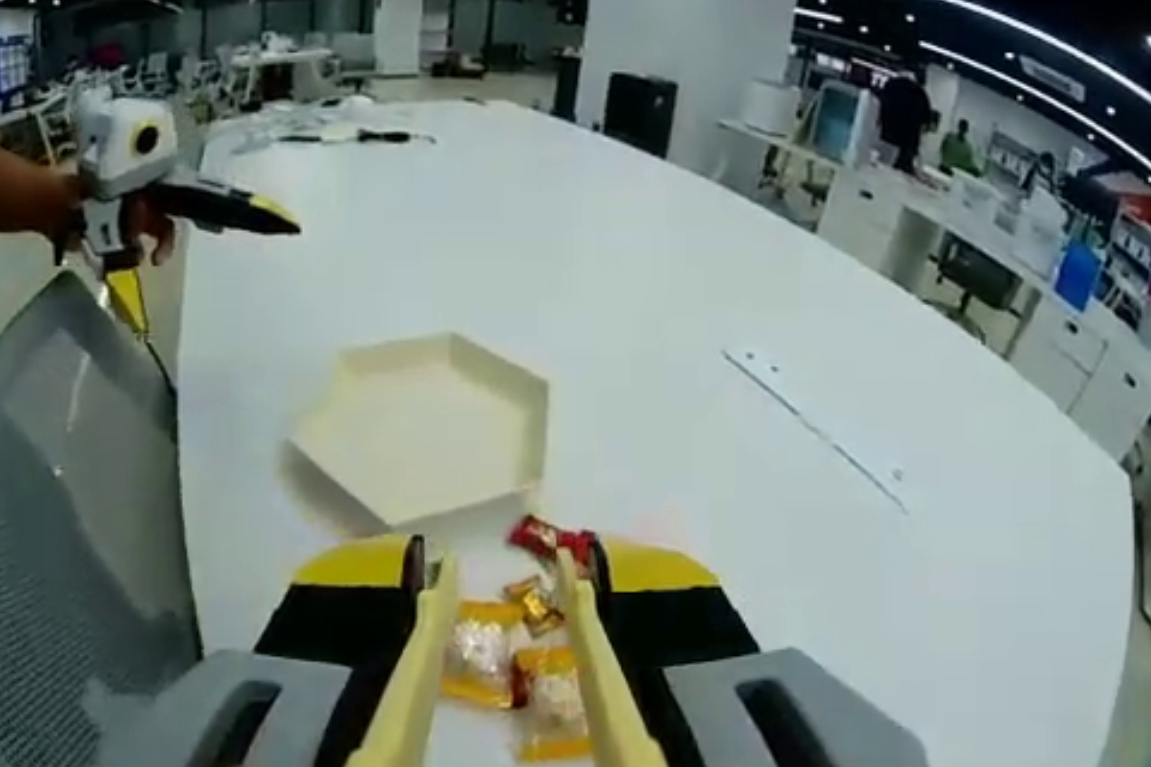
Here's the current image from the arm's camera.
(1) What would you say the width of the tray is, in cm? Round it. Return JSON.
Solution: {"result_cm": 21}
